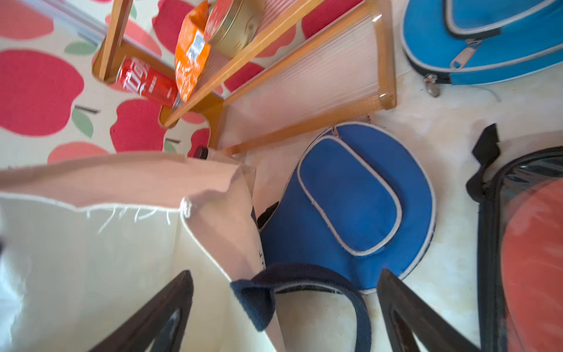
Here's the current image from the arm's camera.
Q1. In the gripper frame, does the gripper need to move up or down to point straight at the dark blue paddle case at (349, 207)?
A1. For pointing at the dark blue paddle case at (349, 207), the required vertical shift in the gripper frame is down.

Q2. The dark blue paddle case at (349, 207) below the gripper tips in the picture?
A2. No.

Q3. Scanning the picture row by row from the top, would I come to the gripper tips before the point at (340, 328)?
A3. Yes.

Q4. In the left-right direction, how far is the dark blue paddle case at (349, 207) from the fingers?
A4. The arm's lateral step to align the jaws with the dark blue paddle case at (349, 207) is 0.077 metres right.

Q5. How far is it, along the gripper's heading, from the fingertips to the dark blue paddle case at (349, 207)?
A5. Projected onto the approach axis, the distance from the fingertips to the dark blue paddle case at (349, 207) comes to 0.126 metres.

